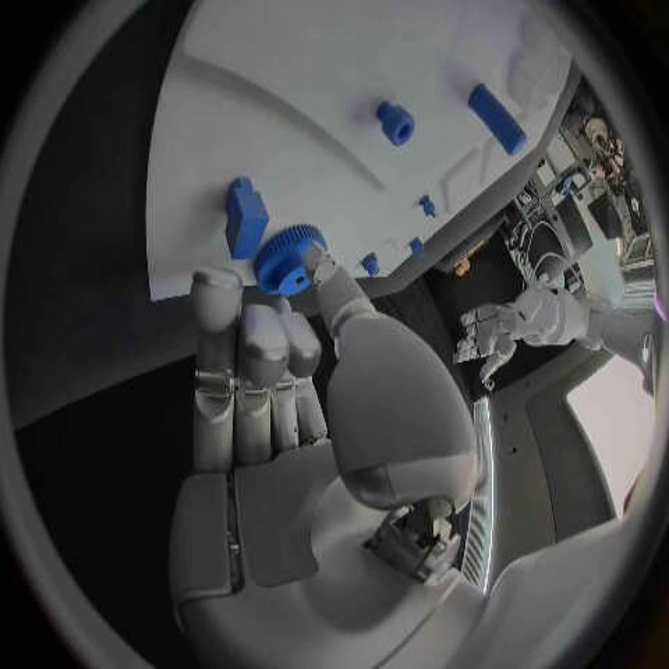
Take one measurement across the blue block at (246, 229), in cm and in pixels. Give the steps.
Physical size ≈ 3.2 cm
Endpoints: (245, 177), (248, 259)
Size in pixels = √((248 − 245)² + (259 − 177)²) = 82 px
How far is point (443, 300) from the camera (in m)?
2.529
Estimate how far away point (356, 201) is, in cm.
13.1
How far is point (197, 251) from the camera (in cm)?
9.0
